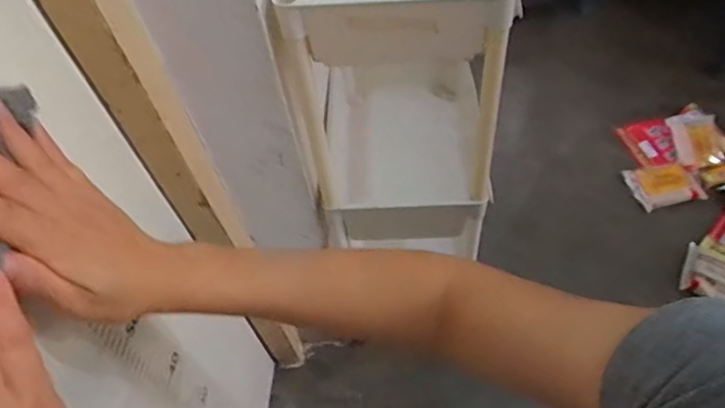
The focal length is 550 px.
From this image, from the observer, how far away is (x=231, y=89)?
1.635 feet

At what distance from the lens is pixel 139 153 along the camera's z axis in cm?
49.6

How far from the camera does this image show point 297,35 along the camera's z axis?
1.494 ft

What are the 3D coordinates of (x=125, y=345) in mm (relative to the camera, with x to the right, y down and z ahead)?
(-194, 117, 483)

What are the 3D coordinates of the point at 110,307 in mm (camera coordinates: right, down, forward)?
(-151, 62, 350)

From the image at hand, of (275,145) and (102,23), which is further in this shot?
(275,145)

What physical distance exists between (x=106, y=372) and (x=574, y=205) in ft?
3.04

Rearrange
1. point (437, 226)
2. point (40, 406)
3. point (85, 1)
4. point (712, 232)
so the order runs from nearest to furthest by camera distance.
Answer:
point (40, 406) → point (85, 1) → point (437, 226) → point (712, 232)

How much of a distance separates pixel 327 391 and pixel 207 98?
0.61 metres

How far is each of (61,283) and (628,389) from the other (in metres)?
0.31

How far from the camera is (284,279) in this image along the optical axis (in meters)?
0.39

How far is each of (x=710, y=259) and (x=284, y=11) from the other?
1.02 meters

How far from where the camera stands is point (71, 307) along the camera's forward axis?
33.8 centimetres

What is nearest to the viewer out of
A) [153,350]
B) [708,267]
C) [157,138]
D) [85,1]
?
[85,1]

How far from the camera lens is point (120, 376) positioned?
0.49m

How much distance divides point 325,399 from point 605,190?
720 mm

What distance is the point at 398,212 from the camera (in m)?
0.67

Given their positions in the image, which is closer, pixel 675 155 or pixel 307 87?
pixel 307 87

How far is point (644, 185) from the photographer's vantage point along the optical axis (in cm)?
118.6

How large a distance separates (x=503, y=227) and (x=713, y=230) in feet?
1.58

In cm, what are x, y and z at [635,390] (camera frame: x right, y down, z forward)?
(13.3, 9.1, 26.2)

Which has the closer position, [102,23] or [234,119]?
[102,23]

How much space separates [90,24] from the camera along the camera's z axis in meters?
0.38
